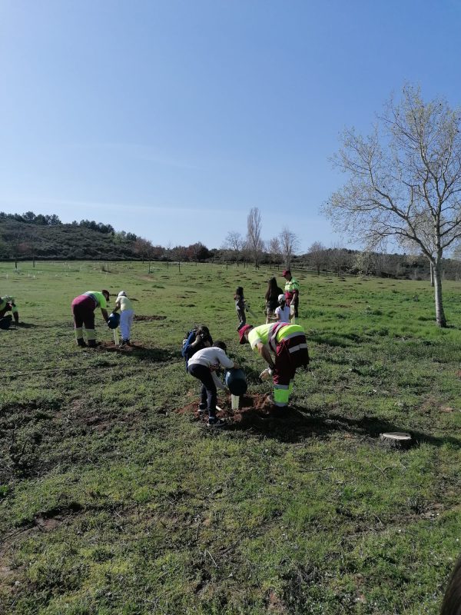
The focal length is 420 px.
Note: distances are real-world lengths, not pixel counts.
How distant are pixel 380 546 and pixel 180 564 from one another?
6.33 feet

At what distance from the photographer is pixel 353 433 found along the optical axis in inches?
270

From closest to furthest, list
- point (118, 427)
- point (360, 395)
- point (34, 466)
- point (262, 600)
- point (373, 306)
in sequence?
point (262, 600) < point (34, 466) < point (118, 427) < point (360, 395) < point (373, 306)

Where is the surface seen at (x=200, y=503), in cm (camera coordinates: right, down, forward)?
(-35, 233, 497)

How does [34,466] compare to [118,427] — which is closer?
[34,466]

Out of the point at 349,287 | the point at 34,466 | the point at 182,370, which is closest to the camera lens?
the point at 34,466

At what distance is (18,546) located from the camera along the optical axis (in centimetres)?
436

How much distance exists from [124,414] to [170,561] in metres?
4.09

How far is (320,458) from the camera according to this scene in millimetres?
5992

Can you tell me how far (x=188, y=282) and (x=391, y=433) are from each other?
37168 mm

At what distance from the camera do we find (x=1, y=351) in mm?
12609

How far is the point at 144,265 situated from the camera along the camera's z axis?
66312 millimetres

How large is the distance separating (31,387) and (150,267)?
169 feet

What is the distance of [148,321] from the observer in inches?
717

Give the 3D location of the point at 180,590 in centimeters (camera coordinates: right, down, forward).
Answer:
(-43, 248, 366)

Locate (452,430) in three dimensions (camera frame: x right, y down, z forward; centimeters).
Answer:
(370, 206, 699)

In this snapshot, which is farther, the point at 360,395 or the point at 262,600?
the point at 360,395

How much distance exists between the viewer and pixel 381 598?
3467 mm

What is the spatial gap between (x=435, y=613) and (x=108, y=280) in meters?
40.3

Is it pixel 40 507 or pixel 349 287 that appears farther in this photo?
pixel 349 287

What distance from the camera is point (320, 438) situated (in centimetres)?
668

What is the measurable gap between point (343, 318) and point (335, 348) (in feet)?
22.8

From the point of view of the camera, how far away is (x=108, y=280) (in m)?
40.9
